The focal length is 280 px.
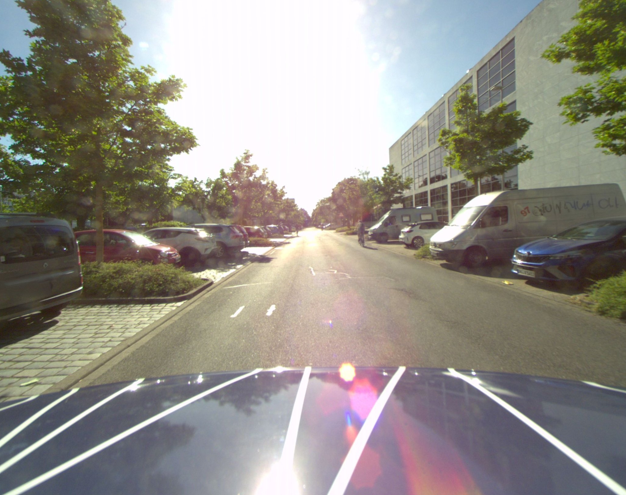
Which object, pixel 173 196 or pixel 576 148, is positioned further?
pixel 173 196

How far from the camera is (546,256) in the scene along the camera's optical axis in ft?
19.8

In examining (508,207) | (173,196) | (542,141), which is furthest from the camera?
(173,196)

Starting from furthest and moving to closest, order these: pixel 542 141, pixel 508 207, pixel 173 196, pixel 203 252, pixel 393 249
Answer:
pixel 173 196
pixel 542 141
pixel 393 249
pixel 203 252
pixel 508 207

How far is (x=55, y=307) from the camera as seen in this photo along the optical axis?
4.56 metres

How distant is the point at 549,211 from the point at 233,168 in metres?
17.1

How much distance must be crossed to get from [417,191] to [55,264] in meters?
40.9

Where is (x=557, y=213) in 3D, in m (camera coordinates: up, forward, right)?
(1.06, 8.64, 7.50)

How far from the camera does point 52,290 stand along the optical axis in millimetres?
4570

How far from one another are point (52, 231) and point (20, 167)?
10348mm

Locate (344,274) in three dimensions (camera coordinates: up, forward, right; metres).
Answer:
(-0.81, 8.62, 0.92)

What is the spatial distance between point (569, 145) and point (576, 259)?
52.1ft

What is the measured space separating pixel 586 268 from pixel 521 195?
3.93 metres

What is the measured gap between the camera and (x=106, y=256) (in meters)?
8.05

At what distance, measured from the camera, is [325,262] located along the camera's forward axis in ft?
36.7

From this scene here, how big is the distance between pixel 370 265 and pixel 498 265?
4055 mm

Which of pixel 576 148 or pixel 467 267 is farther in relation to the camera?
pixel 576 148

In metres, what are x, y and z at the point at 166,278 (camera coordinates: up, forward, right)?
(-0.72, 6.66, -3.51)

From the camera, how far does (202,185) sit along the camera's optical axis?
1586 inches

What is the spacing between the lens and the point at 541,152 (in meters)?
18.3

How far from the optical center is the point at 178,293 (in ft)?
20.9

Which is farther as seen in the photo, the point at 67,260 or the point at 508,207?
the point at 508,207

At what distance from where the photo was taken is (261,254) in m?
15.7
